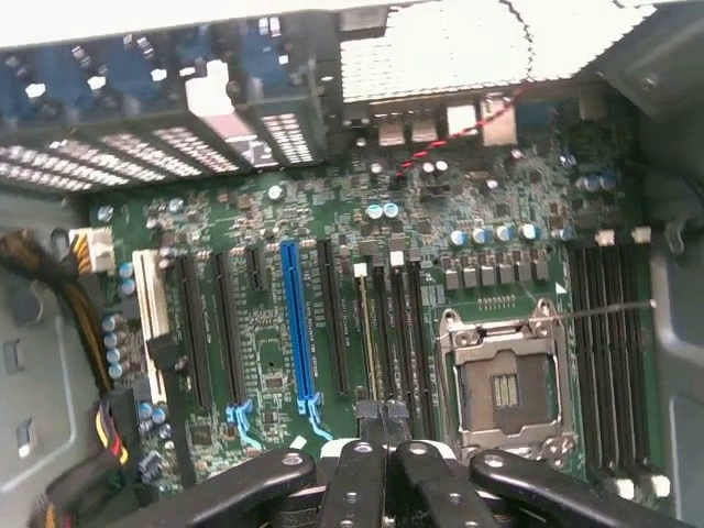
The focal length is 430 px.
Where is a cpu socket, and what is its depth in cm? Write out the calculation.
Position in the image: (509, 382)
Edge pixels: (455, 391), (567, 381)
Size in the image = √((567 - 455)² + (391 - 381)²) = 112 px
Real size ≈ 6.8 cm
Depth = focal length · real size / size in the image = 430 · 6.8 / 112 = 26.1 cm
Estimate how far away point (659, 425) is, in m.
0.26
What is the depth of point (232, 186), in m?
0.25
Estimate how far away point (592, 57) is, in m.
0.19
